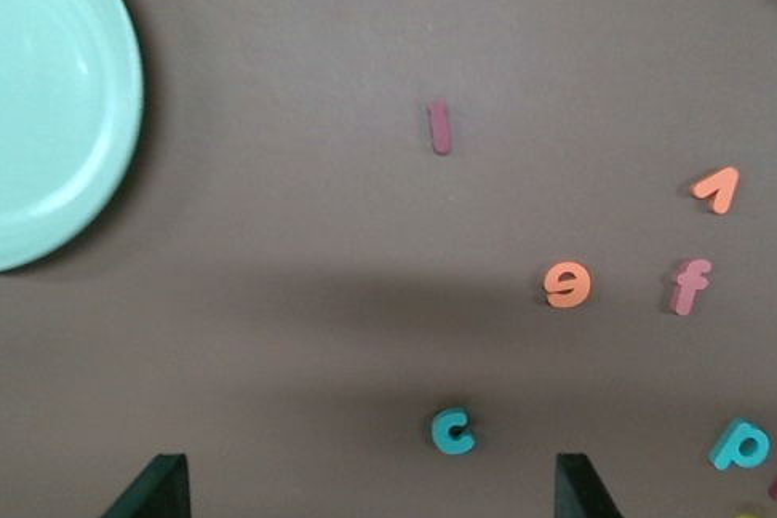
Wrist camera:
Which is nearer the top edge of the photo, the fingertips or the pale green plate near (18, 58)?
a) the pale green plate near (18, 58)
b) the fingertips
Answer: a
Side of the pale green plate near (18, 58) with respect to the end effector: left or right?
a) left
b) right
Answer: a
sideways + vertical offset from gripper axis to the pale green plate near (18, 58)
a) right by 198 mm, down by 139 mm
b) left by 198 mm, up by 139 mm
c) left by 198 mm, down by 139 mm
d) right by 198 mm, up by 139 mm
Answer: b
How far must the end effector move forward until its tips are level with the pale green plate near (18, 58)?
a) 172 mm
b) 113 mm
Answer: a
